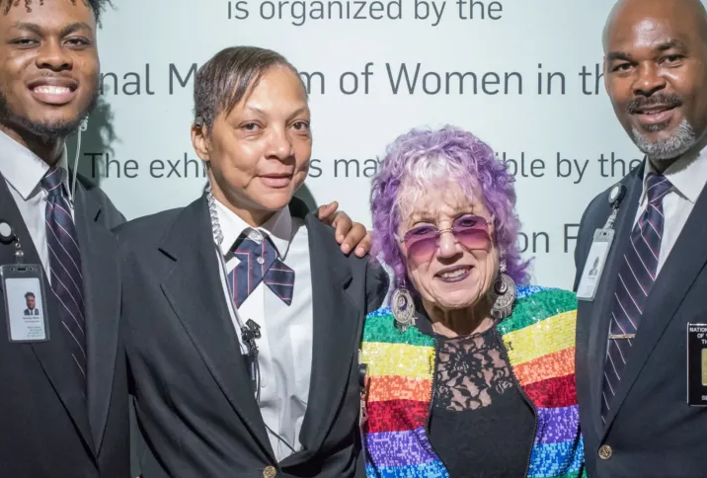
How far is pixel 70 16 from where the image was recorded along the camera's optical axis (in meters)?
2.58

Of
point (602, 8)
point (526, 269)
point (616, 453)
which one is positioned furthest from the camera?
point (602, 8)

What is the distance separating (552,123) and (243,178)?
1.26m

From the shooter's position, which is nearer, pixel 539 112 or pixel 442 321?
pixel 442 321

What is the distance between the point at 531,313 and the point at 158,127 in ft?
4.92

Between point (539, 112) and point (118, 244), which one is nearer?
point (118, 244)

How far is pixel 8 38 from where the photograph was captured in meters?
2.54

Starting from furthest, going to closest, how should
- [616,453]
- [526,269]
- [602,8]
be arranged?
1. [602,8]
2. [526,269]
3. [616,453]

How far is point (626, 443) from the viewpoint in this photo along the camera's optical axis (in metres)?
2.27

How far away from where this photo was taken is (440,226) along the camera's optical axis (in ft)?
8.03

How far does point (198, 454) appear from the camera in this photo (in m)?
2.37

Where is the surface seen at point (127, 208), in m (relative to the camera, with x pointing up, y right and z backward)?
(0.10, -0.79, -3.22)

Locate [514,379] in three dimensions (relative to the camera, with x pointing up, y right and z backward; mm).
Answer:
(-366, 419, -2353)

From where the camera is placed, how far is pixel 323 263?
8.57 ft

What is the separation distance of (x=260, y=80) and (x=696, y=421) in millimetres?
1445

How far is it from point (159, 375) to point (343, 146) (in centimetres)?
114

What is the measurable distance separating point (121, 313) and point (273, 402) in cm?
49

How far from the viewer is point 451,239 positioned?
2.42m

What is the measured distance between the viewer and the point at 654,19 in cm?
241

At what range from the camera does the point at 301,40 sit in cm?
320

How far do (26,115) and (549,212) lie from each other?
69.0 inches

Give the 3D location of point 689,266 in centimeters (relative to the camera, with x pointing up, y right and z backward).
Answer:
(-7, 83, -223)

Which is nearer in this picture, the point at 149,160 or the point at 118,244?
the point at 118,244
